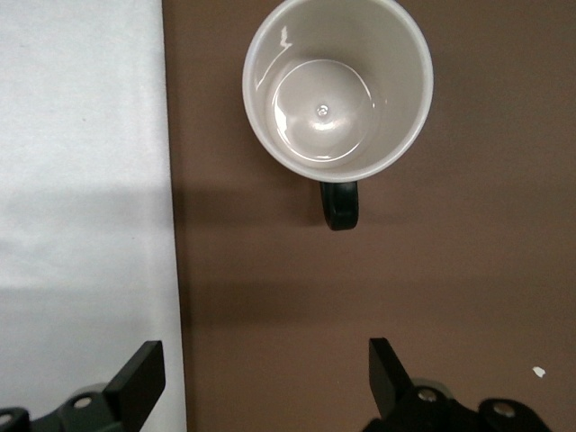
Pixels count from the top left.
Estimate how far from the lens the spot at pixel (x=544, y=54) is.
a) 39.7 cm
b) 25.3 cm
b
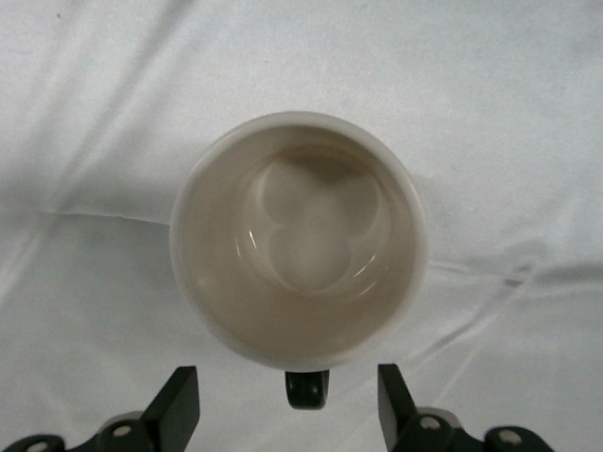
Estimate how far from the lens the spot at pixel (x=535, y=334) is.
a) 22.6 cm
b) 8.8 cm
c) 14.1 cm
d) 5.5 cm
a
